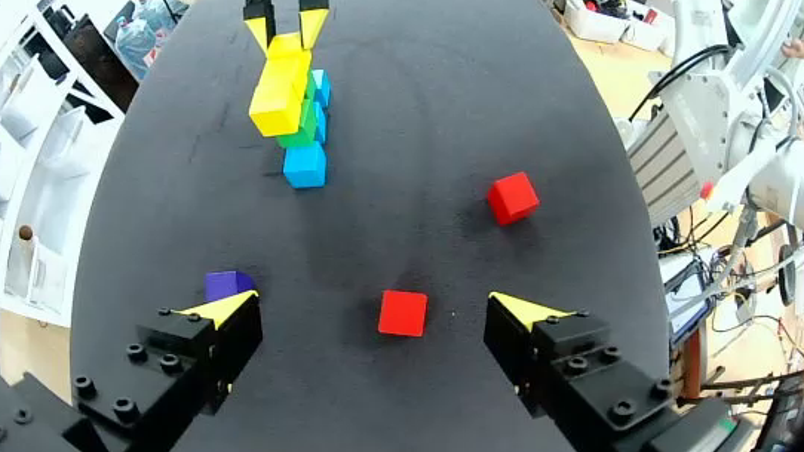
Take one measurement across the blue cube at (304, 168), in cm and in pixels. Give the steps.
Real size ≈ 3.6 cm
Endpoints: (304, 147), (304, 187)
Size in pixels = 187 - 147 = 40 px
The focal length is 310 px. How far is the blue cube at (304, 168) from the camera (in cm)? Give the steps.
Depth = focal length × real size / size in pixels = 310 × 3.6 / 40 = 27.9 cm
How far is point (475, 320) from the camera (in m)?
0.215
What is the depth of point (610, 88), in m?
1.242
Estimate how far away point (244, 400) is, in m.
0.197
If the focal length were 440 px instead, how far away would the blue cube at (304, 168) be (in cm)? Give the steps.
Depth = focal length × real size / size in pixels = 440 × 3.6 / 40 = 39.6 cm
